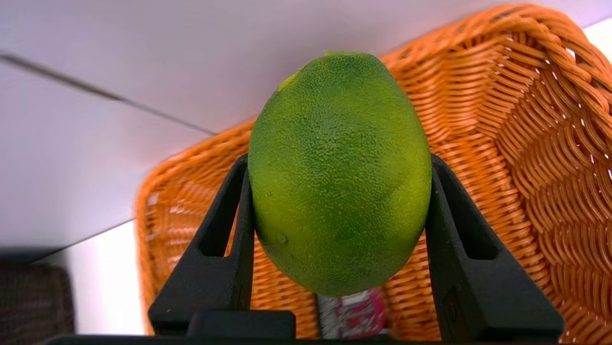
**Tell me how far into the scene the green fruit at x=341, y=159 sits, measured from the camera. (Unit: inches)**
3.2 in

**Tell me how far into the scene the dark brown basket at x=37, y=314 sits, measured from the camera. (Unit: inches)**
13.5 in

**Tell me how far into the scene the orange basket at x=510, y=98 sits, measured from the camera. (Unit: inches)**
7.3 in

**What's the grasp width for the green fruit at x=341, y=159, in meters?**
0.056 m

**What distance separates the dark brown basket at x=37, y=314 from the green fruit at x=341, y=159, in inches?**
17.2 in

